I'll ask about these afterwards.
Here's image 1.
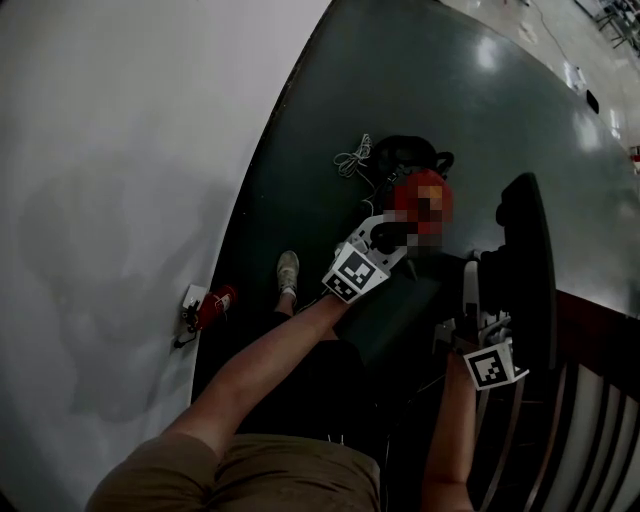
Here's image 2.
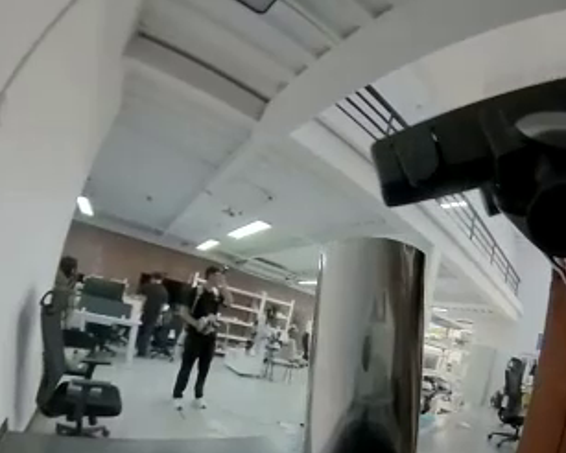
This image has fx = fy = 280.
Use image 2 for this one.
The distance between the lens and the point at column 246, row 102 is 232 centimeters.
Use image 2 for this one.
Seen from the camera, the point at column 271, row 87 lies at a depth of 224 centimeters.
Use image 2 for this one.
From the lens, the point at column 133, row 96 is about 266 centimeters away.
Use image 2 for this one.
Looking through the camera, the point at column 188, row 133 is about 311 centimeters away.
